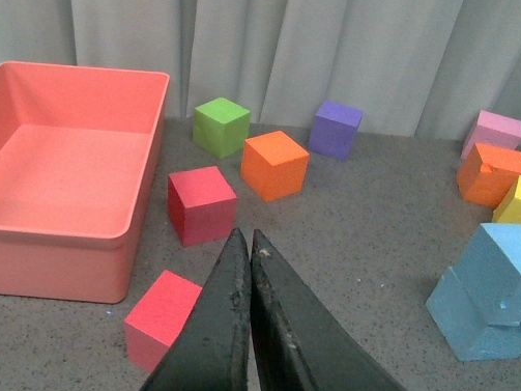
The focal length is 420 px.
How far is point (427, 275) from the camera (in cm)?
45.2
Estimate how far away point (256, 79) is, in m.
0.690
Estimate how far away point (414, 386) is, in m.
0.350
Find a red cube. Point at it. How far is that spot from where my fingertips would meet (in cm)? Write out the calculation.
Where the fingertips would meet: at (244, 244), depth ≈ 10.2 cm
Red cube: at (164, 312), depth ≈ 32.5 cm
Forward = object depth − fingertip depth = 32.5 − 10.2 = 22.3 cm
Right of the fingertips ≈ -4.0 cm
Down from the fingertips ≈ 9.5 cm
Straight-line distance = √(forward² + right² + down²) = √(22.3² + (-4.0)² + 9.5²) = 24.6 cm
